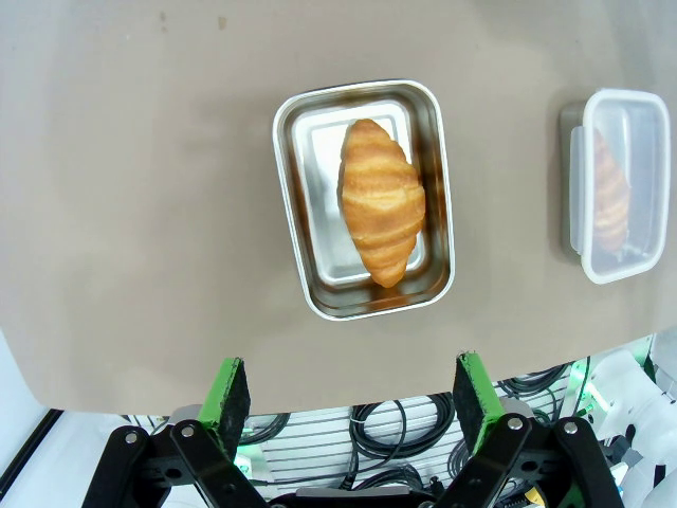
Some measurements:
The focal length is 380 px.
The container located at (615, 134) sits 33 cm from the camera.
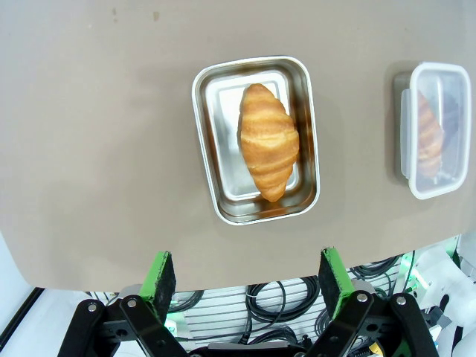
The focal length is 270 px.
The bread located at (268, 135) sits 29 cm from the camera.
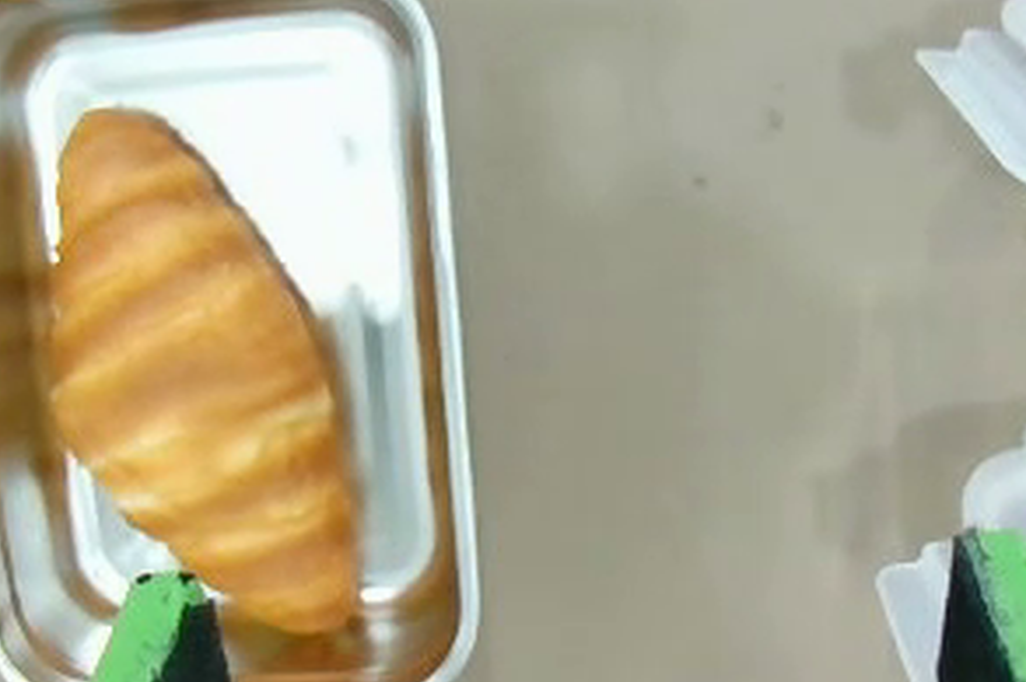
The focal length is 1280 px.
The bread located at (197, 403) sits 30 cm from the camera.
